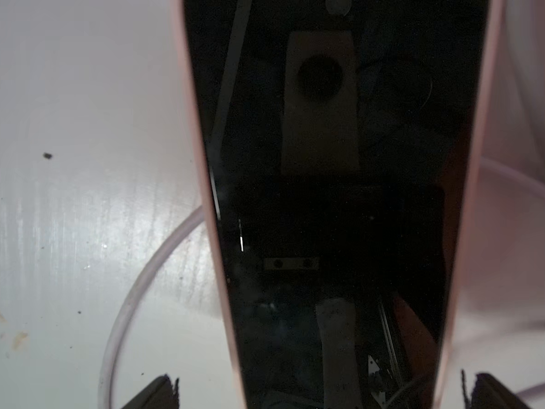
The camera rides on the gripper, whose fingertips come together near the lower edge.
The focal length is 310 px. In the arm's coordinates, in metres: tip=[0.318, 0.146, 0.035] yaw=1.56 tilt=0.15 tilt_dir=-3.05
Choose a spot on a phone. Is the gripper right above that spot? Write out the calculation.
Phone: at (356, 26)
Spot straight below the gripper: (320, 364)
Gap right in the picture ≈ 0.008 m
Gap up in the picture ≈ 0.096 m
Picture right, in the arm's axes = (cos(yaw), sin(yaw)) = (cos(1.56), sin(1.56)) = (0.011, 1.000)
Picture up, in the arm's axes = (-sin(yaw), cos(yaw)) = (-1.000, 0.011)
Move = gap right × picture right + gap up × picture up = 0.008 × (0.011, 1.000) + 0.096 × (-1.000, 0.011) = (-0.096, 0.009) m
New position = tip + move = (0.318, 0.146) + (-0.096, 0.009) = (0.222, 0.155) m
Length of the move = √((-0.096)² + 0.009²) = 0.096 m
Lined up (within 0.02 m)? 0.096 ≥ 0.02, so no
